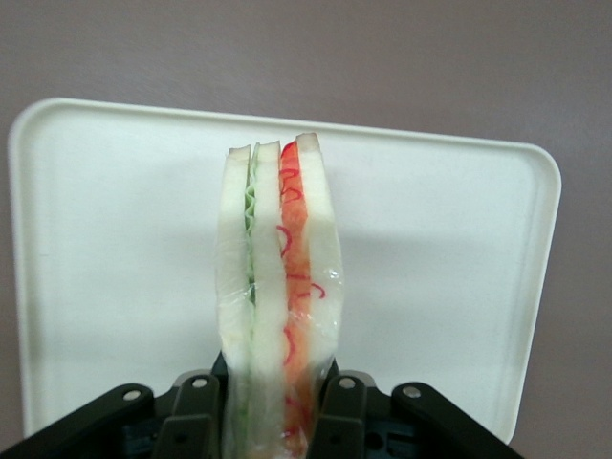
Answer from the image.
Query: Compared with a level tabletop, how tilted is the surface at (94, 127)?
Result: ~3 degrees
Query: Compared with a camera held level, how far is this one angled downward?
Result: ~79 degrees
